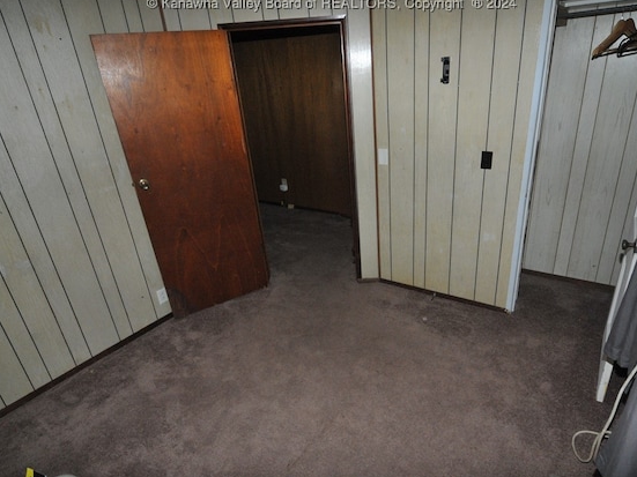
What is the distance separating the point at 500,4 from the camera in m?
1.98

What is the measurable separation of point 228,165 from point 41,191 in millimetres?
1081

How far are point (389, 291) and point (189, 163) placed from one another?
1719 mm

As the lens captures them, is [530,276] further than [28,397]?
Yes

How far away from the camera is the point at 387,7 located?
7.48 feet

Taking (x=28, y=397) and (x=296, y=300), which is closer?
(x=28, y=397)

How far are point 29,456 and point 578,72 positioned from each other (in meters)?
3.72

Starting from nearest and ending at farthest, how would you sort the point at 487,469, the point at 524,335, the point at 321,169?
the point at 487,469, the point at 524,335, the point at 321,169

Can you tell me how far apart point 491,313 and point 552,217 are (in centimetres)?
88

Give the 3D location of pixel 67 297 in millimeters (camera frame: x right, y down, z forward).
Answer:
(-1463, 345, 2291)

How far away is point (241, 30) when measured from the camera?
2.54 metres

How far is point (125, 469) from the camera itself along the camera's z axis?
1762 millimetres

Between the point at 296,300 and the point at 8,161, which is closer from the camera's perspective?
the point at 8,161

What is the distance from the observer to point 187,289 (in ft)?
9.23

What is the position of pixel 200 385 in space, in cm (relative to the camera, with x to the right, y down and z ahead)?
(-67, 84, 221)

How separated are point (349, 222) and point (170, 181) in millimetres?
2319

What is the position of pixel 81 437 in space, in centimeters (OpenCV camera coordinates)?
(-118, 99, 196)

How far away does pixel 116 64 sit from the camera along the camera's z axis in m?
2.20

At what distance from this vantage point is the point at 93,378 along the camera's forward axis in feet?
7.74

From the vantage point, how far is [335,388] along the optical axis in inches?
82.3

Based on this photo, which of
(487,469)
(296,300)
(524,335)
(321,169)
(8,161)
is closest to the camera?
(487,469)

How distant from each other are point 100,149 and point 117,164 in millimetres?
126

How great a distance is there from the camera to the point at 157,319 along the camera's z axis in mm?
2791
